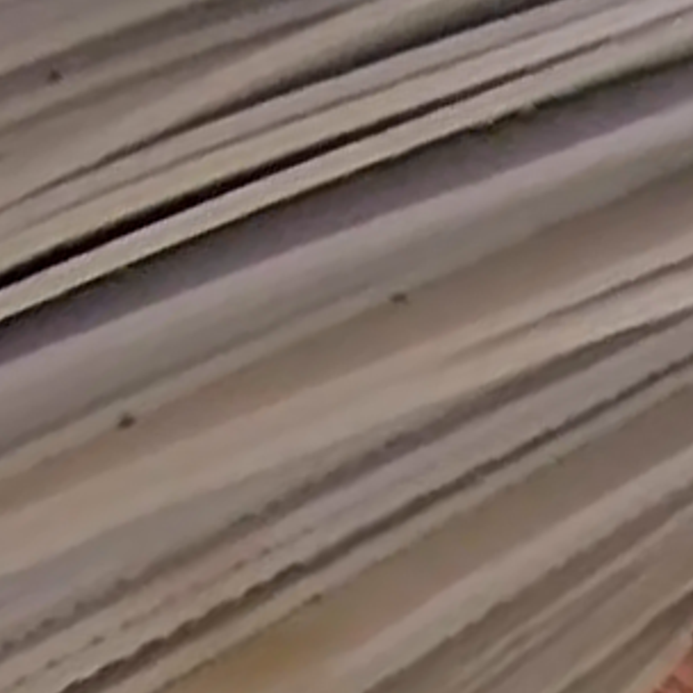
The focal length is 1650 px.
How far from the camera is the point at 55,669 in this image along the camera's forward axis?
2.464 feet

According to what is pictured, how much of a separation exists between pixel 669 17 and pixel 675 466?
232 millimetres

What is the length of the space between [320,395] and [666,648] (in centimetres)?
25.9

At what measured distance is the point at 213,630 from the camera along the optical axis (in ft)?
2.567

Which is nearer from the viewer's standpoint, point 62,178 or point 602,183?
point 62,178

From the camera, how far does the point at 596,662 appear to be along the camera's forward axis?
0.850 meters

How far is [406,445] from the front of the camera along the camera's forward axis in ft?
2.683

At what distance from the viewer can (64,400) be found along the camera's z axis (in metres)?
0.761

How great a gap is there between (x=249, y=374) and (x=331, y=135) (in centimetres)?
13.0

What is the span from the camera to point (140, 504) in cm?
72.8

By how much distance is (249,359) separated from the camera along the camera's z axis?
0.797 meters

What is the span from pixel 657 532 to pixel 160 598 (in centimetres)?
26.5

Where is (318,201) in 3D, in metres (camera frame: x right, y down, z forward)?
(-0.013, -0.067, 0.762)

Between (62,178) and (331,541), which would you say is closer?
(62,178)

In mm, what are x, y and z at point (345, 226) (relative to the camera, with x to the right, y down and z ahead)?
(0, -56, 775)

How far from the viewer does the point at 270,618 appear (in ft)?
2.600

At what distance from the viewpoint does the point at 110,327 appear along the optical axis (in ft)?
2.463

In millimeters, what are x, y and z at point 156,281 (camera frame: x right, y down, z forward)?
(-84, -29, 748)

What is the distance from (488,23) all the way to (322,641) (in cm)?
29.2

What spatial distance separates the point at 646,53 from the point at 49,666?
39.8cm
